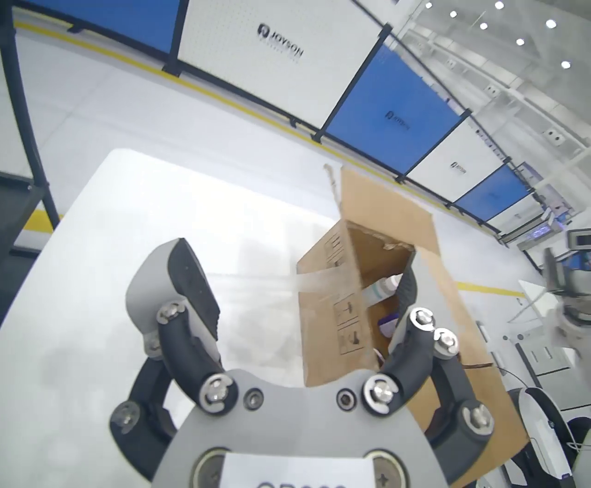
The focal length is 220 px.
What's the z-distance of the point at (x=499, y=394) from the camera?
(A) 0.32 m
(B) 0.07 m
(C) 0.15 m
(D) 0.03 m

A

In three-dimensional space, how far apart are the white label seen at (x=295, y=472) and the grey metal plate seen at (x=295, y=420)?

0.01 m

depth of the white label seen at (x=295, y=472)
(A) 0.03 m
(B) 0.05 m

B

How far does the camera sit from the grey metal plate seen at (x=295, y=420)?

0.05 m

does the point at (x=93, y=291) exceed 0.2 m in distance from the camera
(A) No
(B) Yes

B

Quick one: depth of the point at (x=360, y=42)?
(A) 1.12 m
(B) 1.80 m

B

